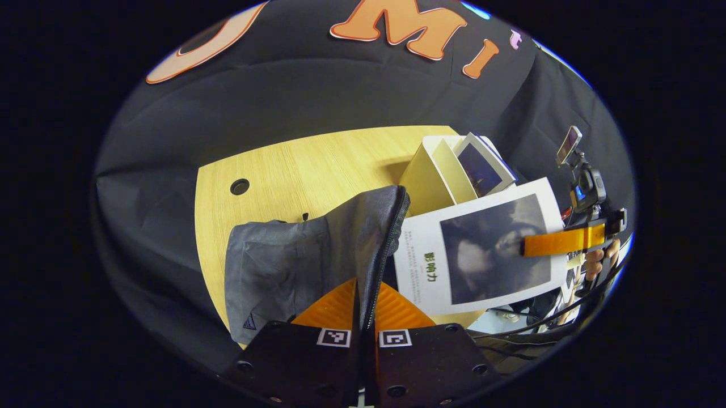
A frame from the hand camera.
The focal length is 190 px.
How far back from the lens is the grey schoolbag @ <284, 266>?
Depth: 31.6cm.
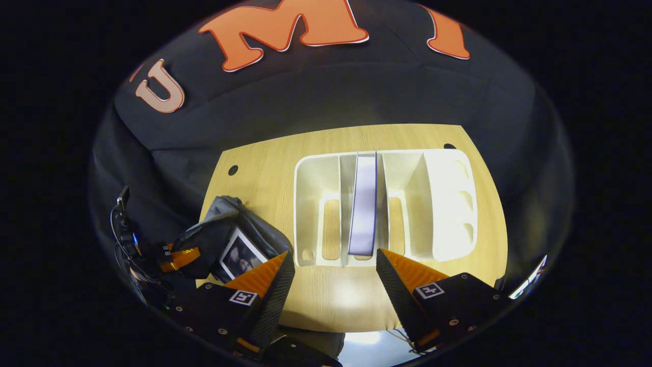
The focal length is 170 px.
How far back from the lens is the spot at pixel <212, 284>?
Depth: 6.4cm.
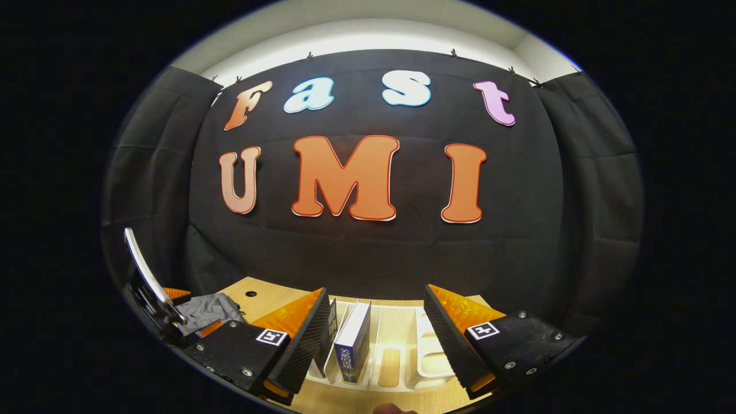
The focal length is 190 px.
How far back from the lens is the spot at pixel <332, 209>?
Depth: 61.3cm.
